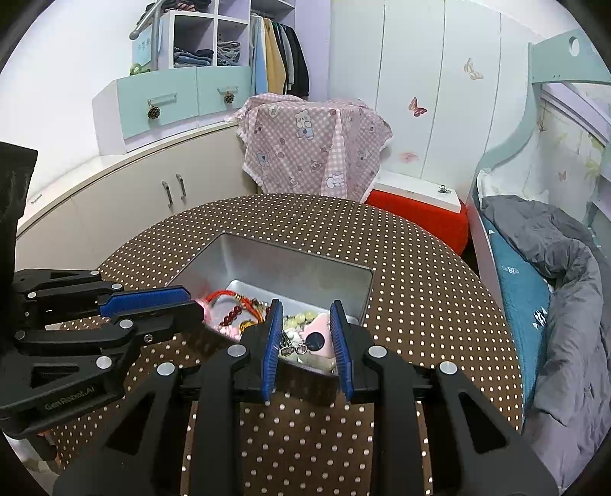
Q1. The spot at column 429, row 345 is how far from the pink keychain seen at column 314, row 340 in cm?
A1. Around 14.5 centimetres

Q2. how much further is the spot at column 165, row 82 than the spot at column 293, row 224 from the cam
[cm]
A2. Around 26.0 centimetres

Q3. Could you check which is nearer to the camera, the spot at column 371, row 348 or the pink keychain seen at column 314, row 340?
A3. The spot at column 371, row 348

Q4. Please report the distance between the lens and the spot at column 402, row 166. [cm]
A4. Around 147.0 centimetres

